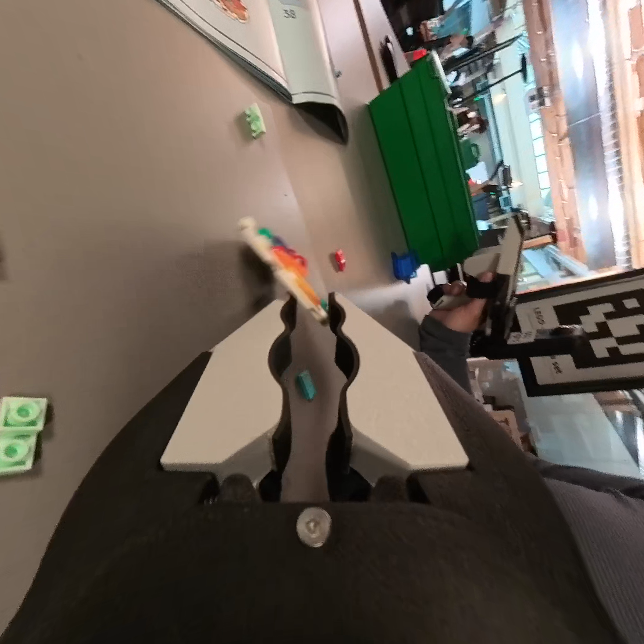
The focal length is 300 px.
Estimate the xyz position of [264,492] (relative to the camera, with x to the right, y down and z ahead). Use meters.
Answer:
(-0.026, 0.078, 0.133)

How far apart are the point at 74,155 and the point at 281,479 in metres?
0.15

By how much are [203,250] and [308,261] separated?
0.09m

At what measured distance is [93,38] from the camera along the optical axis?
10.7 cm

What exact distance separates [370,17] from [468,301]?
0.64 m

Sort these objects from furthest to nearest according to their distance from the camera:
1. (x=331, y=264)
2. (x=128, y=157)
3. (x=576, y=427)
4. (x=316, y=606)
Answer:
(x=576, y=427) > (x=331, y=264) > (x=128, y=157) > (x=316, y=606)

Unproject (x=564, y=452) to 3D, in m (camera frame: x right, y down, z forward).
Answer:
(3.471, 1.867, 4.264)

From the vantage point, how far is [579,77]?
173.26 inches

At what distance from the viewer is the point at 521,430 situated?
4.68 metres

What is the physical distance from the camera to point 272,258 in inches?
5.24

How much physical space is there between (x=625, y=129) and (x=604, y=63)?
892mm

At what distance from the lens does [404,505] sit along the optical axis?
2.10 inches

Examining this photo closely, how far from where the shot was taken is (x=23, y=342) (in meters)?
0.07

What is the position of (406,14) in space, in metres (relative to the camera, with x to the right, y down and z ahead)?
(0.974, -3.522, 3.457)

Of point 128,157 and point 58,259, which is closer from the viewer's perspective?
point 58,259

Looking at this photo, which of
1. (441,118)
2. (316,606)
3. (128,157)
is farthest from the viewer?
(441,118)

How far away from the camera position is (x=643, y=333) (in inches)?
23.01

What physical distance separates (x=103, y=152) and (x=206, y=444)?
10.6 cm

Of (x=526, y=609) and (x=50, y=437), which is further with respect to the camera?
(x=50, y=437)

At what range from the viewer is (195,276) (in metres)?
0.12

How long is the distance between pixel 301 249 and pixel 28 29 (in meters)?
0.14

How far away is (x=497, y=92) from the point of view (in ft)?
16.63
